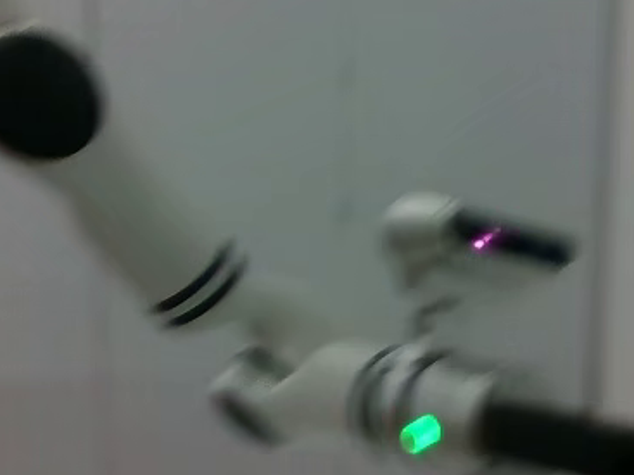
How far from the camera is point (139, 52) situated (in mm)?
1191

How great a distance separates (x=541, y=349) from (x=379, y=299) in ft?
0.673

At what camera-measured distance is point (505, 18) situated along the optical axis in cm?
117.2

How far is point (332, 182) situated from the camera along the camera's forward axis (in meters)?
1.206

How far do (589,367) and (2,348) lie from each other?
0.799 metres

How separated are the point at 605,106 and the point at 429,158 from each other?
20.6 centimetres

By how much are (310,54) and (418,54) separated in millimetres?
122

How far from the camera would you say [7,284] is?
57.22 inches

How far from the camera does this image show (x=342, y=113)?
3.912 ft

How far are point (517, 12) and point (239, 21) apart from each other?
310 millimetres

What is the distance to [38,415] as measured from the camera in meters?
1.490

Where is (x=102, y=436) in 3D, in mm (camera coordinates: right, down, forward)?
(-304, 283, 1488)

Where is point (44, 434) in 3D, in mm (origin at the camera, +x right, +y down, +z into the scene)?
(-388, 281, 1496)

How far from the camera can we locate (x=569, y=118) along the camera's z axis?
3.898 feet

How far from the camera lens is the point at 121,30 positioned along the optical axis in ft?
3.899

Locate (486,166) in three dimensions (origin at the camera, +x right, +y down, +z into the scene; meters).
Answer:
(0.194, -0.081, 1.198)

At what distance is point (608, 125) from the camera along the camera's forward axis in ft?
3.894

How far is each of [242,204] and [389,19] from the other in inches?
10.53
